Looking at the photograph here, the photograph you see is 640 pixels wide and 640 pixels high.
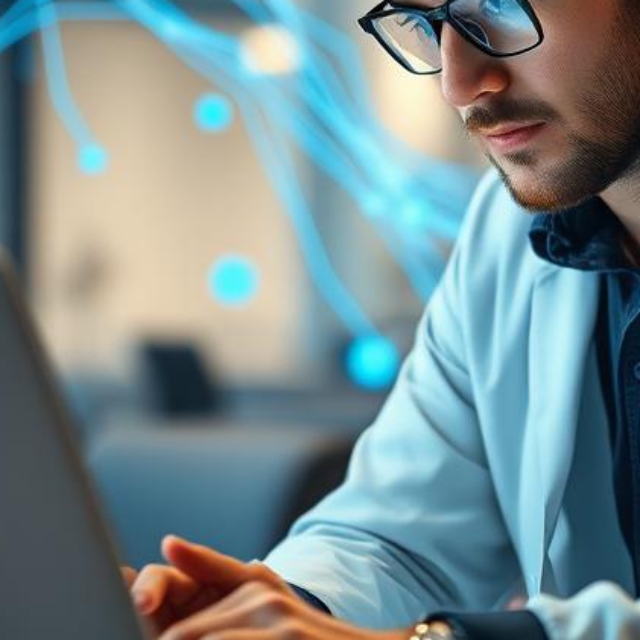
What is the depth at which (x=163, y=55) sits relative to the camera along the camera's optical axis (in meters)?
4.02

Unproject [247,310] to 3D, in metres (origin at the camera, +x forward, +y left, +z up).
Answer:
(4.03, 0.13, 0.02)

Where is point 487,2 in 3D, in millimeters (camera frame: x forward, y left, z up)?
(1523, -113, 216)

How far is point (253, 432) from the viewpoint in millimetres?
2321

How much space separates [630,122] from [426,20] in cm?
18

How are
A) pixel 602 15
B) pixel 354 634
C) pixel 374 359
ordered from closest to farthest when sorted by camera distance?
pixel 354 634, pixel 602 15, pixel 374 359

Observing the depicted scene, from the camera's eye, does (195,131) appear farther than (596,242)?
Yes

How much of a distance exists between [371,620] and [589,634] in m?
0.50

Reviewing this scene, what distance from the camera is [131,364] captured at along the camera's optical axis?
166 inches

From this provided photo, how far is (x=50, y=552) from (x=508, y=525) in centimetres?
82

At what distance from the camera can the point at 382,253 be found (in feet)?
12.4

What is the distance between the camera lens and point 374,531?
67.6 inches

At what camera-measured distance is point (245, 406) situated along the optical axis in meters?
4.06

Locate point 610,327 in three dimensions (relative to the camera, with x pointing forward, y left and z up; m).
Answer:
(1.69, -0.22, -0.01)

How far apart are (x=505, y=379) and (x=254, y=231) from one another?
7.43 ft

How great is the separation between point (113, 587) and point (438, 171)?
2.71 m

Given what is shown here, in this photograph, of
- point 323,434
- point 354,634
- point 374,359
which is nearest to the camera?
point 354,634

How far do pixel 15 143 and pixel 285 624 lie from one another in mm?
3227

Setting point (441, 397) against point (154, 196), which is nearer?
point (441, 397)

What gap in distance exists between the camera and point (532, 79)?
157 centimetres

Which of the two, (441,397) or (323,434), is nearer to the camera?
(441,397)

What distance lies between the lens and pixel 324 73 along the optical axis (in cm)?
383

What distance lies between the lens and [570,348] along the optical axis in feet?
5.50
